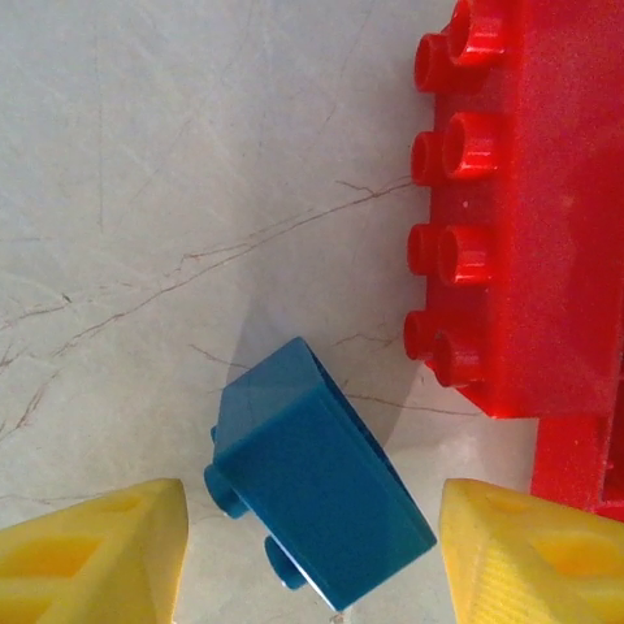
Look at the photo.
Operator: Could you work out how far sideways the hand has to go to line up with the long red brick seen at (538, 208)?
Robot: 31mm to the right, more or less.
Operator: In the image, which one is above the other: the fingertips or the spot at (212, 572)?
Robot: In the image, the fingertips are above the spot at (212, 572).
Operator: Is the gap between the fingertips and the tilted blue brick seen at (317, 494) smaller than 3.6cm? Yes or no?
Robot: Yes.
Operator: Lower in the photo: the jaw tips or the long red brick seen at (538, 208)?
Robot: The jaw tips are lower in the photo.
